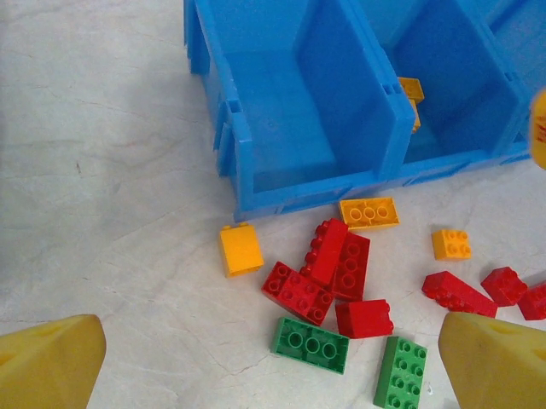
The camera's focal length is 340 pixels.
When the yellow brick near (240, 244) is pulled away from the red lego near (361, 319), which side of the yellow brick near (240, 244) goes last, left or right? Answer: right
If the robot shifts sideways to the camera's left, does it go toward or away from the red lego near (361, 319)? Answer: away from
